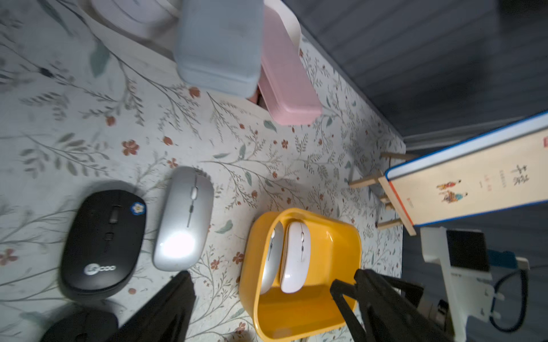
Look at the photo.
Estimate the distance between the camera and pixel (230,197). Tell me briefly.
287 mm or so.
Camera distance of pixel (310,289)? Tell me briefly.
370 mm, roughly.
Estimate the camera's range to pixel (417,79). Tell me briefly.
About 509 mm.
For pixel (240,199) and pixel (310,184), which is farther from the camera? Tell me briefly.
Pixel (310,184) sits farther back.
